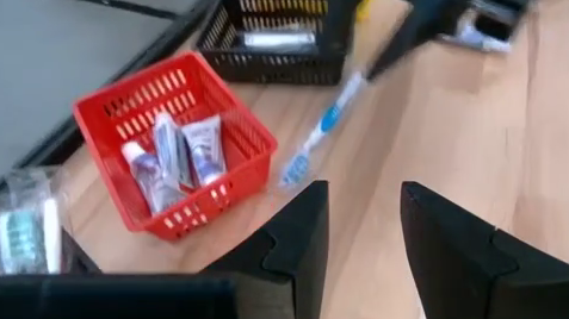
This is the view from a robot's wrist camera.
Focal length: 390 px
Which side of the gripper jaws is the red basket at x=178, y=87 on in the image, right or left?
left

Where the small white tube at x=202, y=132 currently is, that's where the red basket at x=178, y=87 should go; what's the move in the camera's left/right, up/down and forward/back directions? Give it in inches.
right by 1.2 inches, down by 1.7 inches, back by 0.9 inches

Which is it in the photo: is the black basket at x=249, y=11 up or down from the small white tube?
up

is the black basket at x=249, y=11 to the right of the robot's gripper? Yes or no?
no

